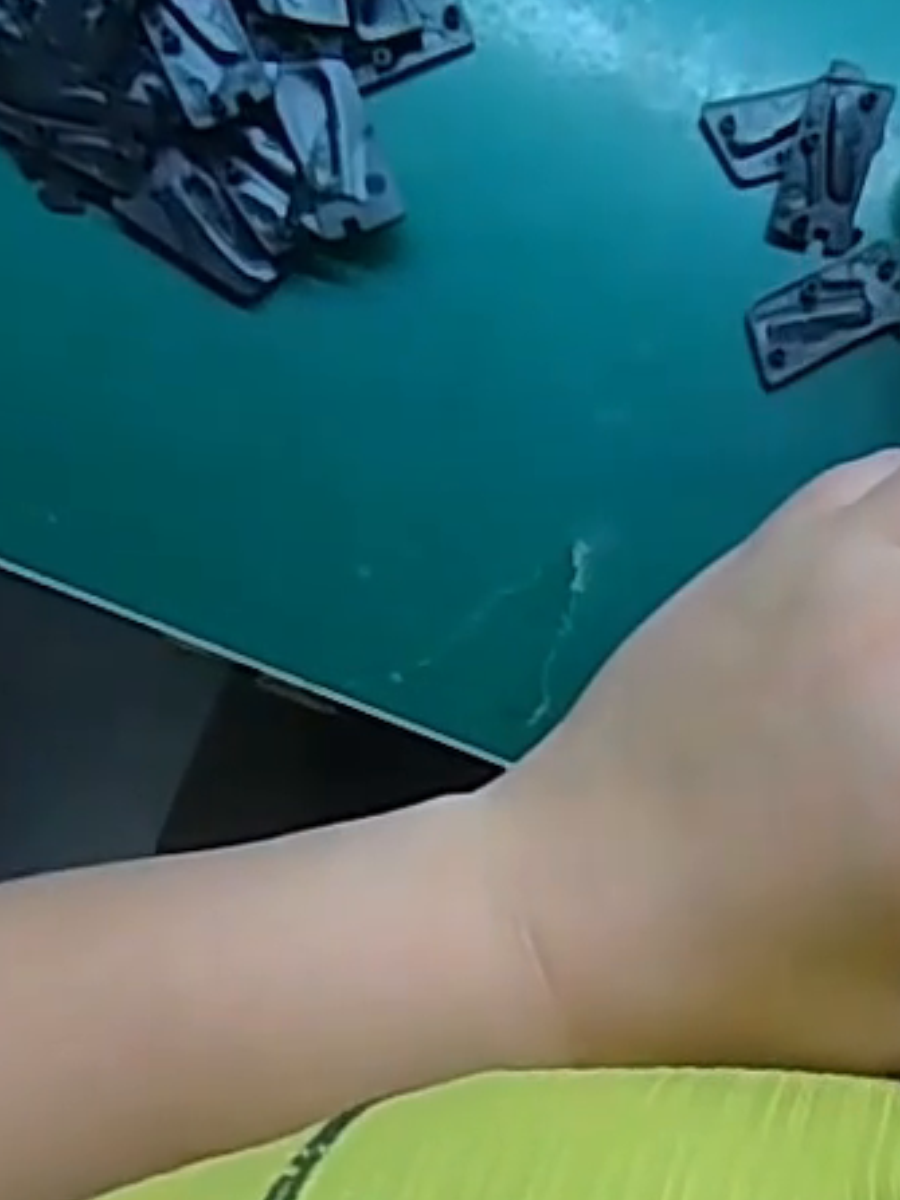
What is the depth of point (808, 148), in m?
0.30
